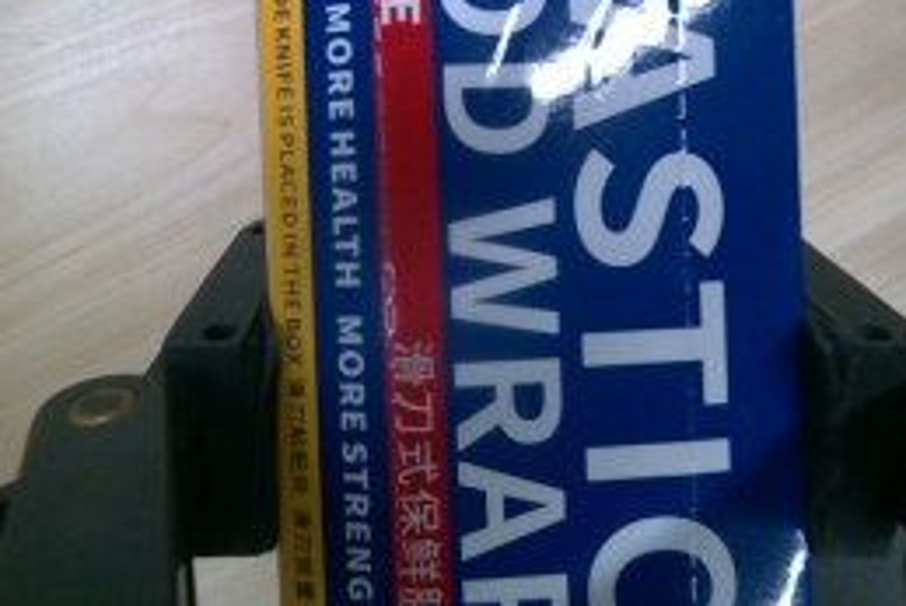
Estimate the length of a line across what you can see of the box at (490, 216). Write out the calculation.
Physical size ≈ 5.4 cm
Edges: (268, 223), (796, 207)
Size in pixels = √((796 − 268)² + (223 − 207)²) = 528 px
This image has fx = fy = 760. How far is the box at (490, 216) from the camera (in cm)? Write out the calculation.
Distance = focal length × physical size ÷ size in pixels = 760 × 5.4 ÷ 528 = 7.8 cm
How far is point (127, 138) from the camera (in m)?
0.219
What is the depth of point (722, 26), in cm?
7.8
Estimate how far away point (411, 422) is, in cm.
7.6
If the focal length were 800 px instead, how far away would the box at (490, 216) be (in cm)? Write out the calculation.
Distance = focal length × physical size ÷ size in pixels = 800 × 5.4 ÷ 528 = 8.2 cm
